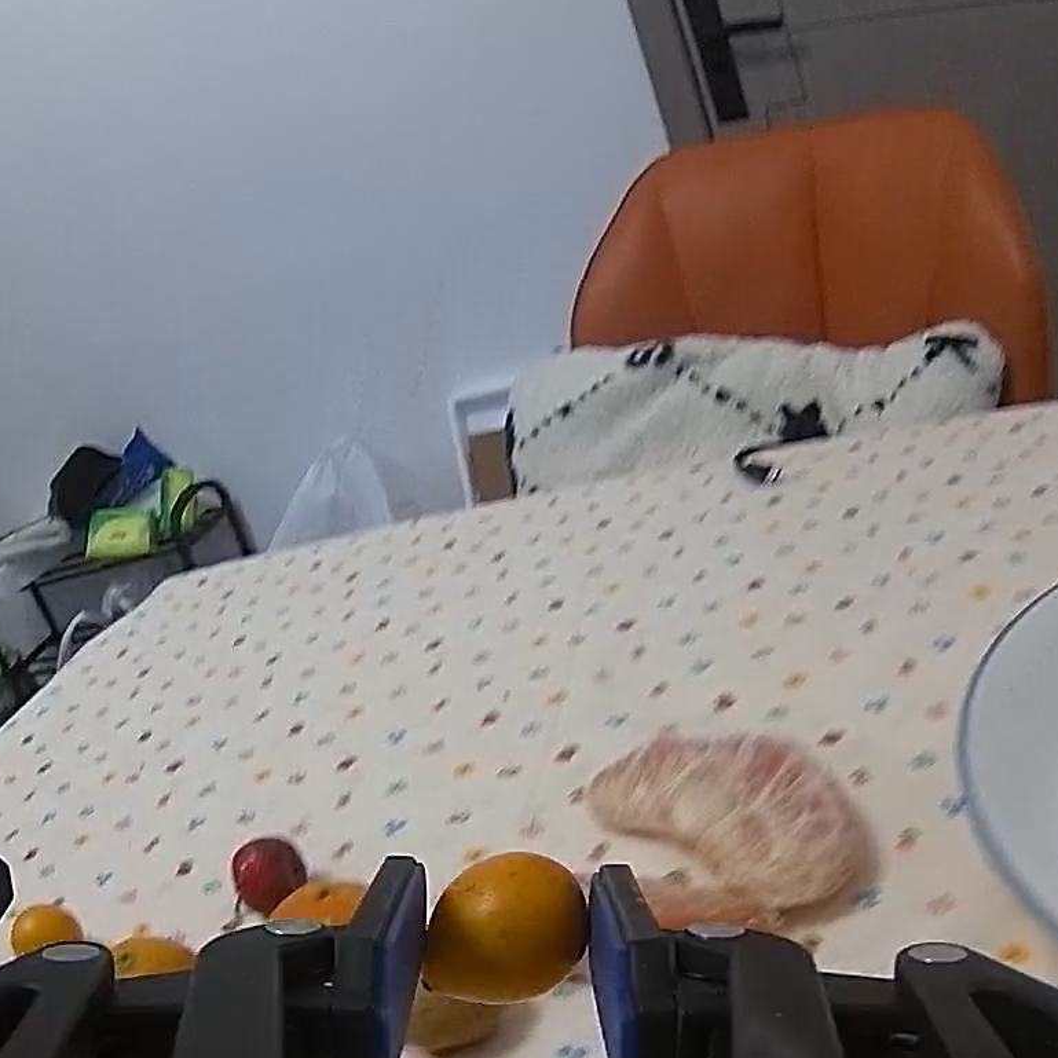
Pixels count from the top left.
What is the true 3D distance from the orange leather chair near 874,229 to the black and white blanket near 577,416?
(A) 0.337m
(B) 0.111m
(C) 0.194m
(A)
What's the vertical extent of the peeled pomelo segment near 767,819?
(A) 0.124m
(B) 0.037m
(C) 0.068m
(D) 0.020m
(D)
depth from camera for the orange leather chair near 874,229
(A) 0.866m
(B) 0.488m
(A)
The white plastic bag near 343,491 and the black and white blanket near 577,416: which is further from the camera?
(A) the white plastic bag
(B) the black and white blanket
(A)
